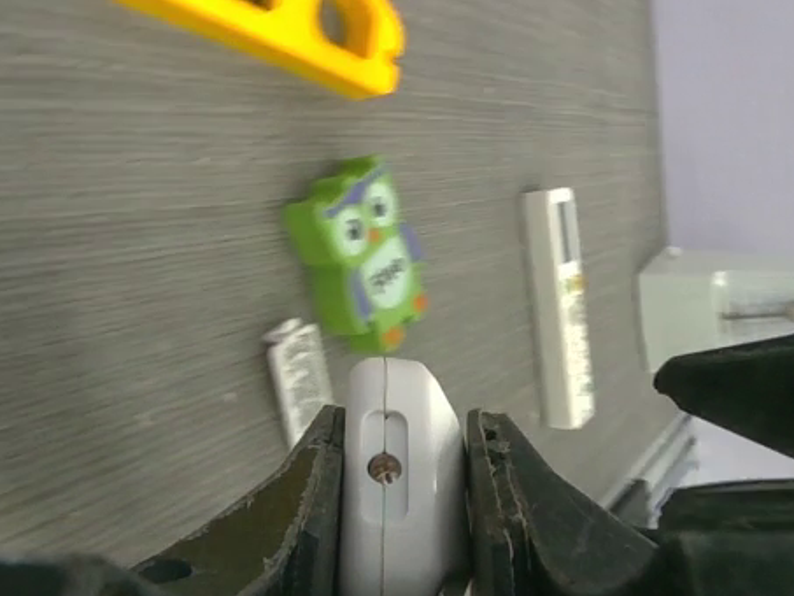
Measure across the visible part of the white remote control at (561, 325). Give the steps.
Physical size ≈ 14.8 cm
Edge pixels: (548, 191), (572, 428)
Size in the image = √((572 − 548)² + (428 − 191)²) = 238 px
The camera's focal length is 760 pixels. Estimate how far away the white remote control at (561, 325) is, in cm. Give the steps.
Distance from the camera = focal length × physical size / size in the image = 760 × 14.8 / 238 = 47.3 cm
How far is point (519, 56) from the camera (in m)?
0.46
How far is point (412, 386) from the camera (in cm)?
12.3
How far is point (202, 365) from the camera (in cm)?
24.5
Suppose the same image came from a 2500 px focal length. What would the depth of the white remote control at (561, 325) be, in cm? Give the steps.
Distance from the camera = focal length × physical size / size in the image = 2500 × 14.8 / 238 = 155.5 cm
